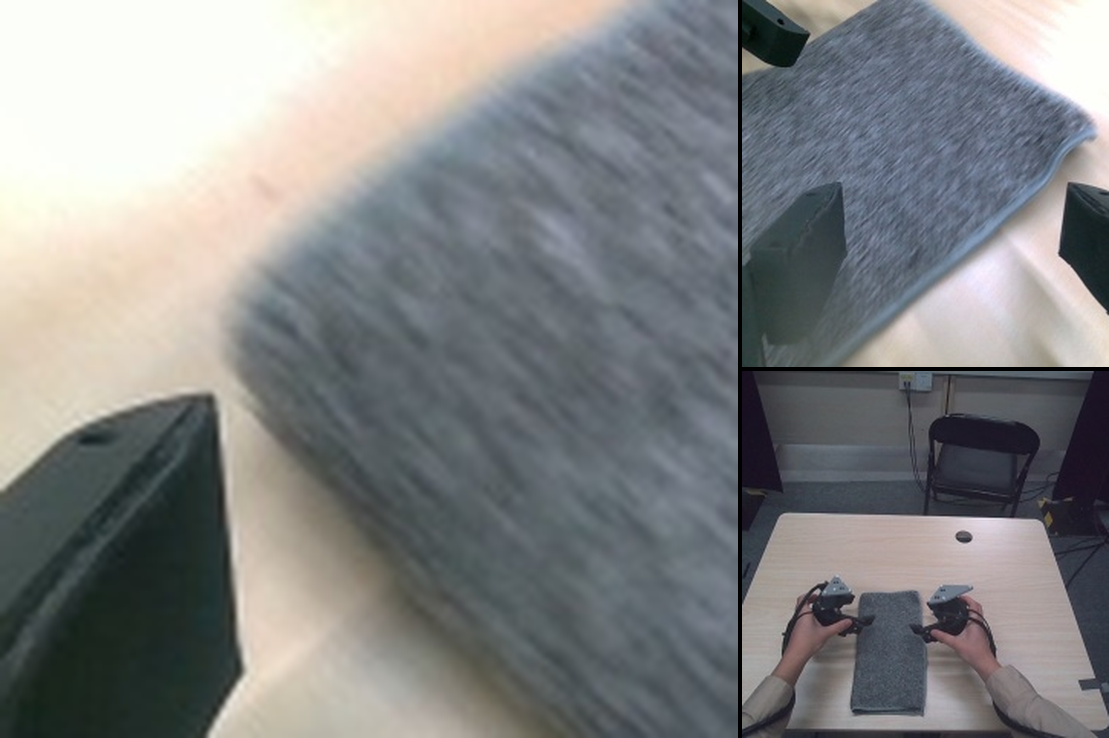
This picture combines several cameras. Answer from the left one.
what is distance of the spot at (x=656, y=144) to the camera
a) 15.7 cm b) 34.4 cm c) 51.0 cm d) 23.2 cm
a
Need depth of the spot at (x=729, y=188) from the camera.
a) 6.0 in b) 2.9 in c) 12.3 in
a
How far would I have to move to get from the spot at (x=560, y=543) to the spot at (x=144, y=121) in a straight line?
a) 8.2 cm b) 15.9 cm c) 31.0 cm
a
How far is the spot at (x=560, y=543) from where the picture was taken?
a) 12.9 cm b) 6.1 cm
a
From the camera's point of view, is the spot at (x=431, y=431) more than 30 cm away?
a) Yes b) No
b
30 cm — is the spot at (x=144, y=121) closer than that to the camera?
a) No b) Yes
b
